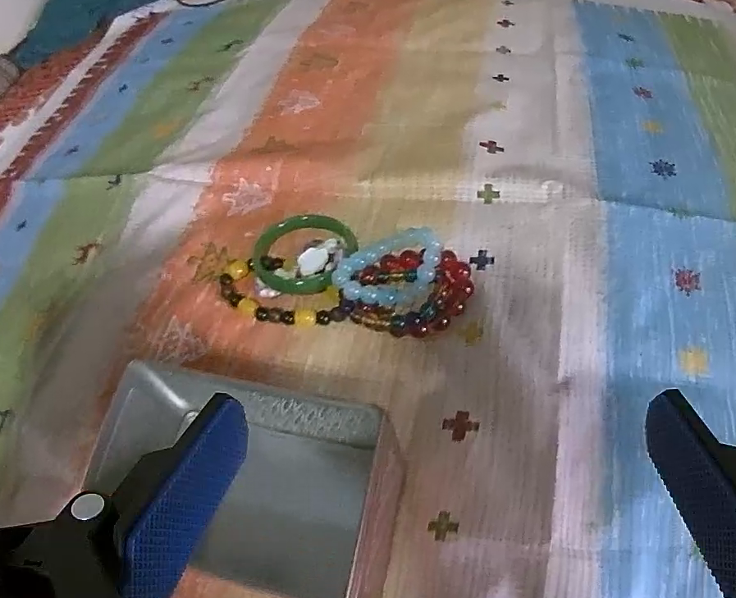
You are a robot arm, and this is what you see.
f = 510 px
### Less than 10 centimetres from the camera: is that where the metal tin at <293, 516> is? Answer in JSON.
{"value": false}

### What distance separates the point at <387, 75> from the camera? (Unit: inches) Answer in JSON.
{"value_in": 18.3}

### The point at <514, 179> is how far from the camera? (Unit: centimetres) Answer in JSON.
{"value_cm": 34.9}

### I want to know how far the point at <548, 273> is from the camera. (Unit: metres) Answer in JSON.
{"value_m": 0.308}

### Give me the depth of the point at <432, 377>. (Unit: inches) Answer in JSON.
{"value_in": 11.3}

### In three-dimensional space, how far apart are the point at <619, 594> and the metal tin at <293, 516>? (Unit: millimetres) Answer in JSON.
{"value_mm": 171}

